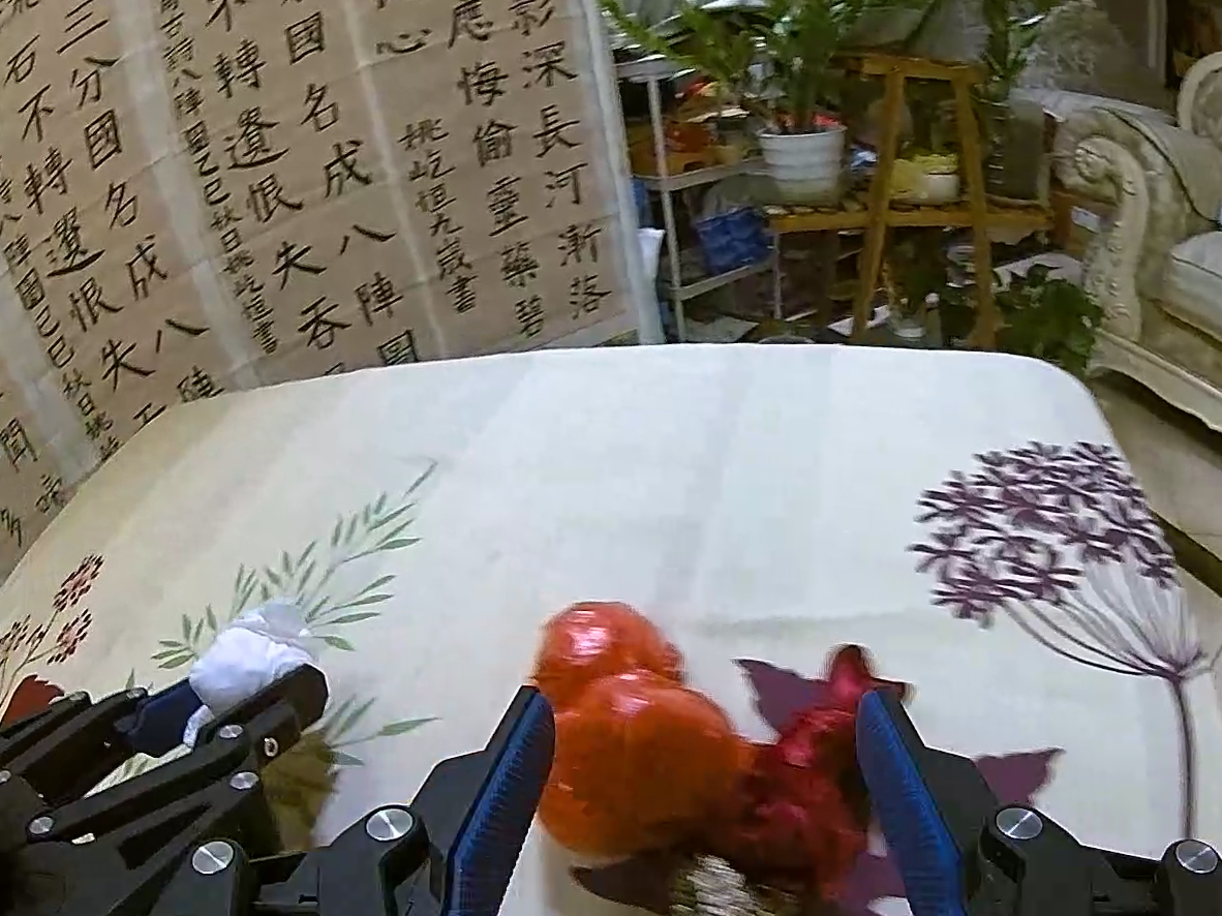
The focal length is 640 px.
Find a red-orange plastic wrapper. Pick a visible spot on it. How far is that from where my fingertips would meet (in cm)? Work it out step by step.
Where the fingertips would meet: pixel (712, 716), depth: about 12.9 cm
Red-orange plastic wrapper: pixel (592, 641), depth: about 16.8 cm
Forward = object depth - fingertip depth = 16.8 - 12.9 = 3.9 cm
Right of the fingertips: about -3.2 cm
Down from the fingertips: about -1.0 cm
Total distance = sqrt(forward^2 + right^2 + down^2) = sqrt(3.9^2 + (-3.2)^2 + (-1.0)^2) = 5.1 cm
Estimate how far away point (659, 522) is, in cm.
24.7
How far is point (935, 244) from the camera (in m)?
1.074
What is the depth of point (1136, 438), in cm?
122.5
